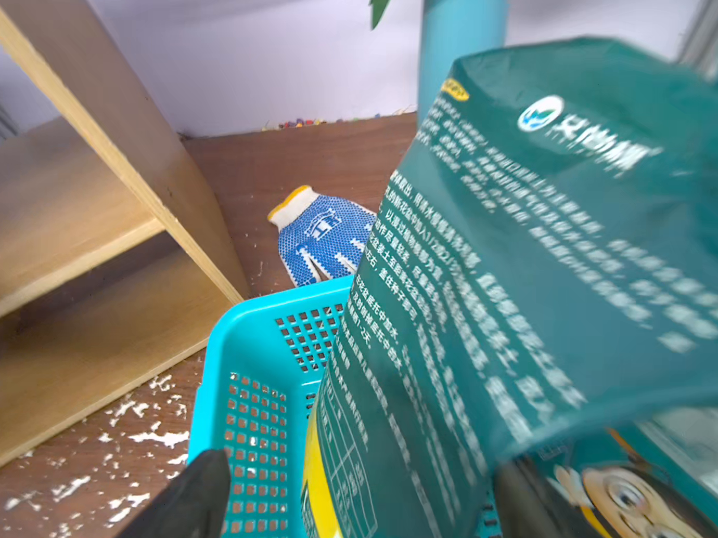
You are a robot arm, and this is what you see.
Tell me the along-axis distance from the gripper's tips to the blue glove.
38.2 cm

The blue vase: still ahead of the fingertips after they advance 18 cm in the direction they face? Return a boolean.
true

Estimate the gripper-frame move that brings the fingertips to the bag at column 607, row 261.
right by 5.7 cm, up by 5.5 cm and forward by 1.0 cm

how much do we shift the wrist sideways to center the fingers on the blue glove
left by 4.3 cm

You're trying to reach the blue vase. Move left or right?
right

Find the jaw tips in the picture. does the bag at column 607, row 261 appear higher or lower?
higher

